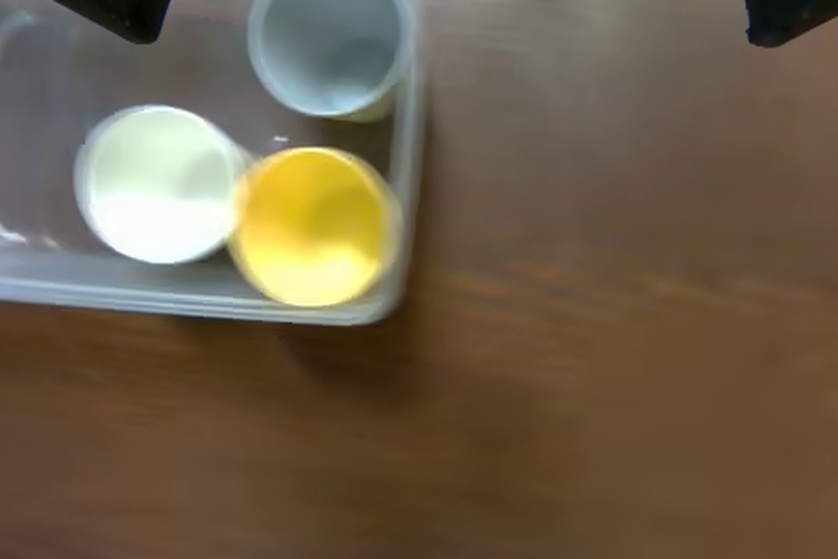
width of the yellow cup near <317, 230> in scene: 8.1 centimeters.
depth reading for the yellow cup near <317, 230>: 29.8 centimeters.
